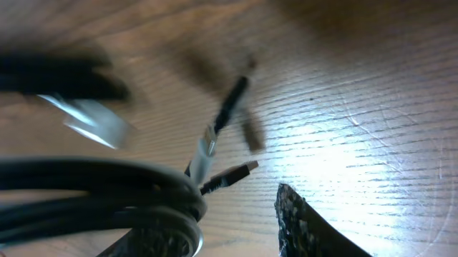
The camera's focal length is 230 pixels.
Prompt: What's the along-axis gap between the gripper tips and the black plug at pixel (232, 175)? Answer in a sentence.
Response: In the gripper's forward direction, the gap from the tips to the black plug at pixel (232, 175) measures 0.081 metres.

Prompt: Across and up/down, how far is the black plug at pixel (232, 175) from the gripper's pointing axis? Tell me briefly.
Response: Move 0.004 metres right and 0.040 metres down.

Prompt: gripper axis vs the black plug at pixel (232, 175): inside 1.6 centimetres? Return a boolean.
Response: false

